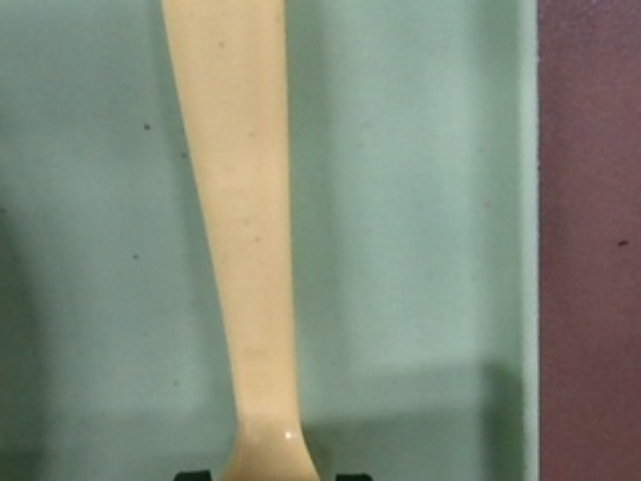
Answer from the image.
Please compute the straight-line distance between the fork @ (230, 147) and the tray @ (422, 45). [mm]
39mm
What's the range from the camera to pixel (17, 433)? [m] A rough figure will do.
0.17m
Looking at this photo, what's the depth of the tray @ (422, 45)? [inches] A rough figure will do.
6in
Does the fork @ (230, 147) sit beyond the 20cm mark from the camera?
No
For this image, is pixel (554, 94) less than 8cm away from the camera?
No
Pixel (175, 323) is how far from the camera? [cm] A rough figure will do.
16cm
